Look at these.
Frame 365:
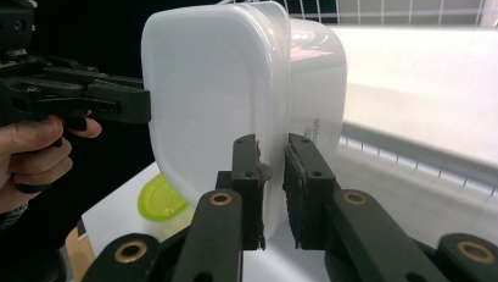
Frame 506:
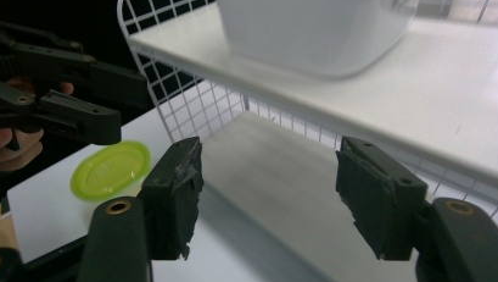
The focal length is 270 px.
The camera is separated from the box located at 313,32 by 146 mm.
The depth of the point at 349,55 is 149 mm.
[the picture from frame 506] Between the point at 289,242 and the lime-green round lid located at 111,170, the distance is 245 mm.
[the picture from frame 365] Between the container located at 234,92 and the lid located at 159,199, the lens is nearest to the container.
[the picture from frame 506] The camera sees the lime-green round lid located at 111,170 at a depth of 349 mm.
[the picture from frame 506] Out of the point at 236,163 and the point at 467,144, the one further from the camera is the point at 236,163.
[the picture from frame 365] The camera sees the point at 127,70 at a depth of 1083 mm.
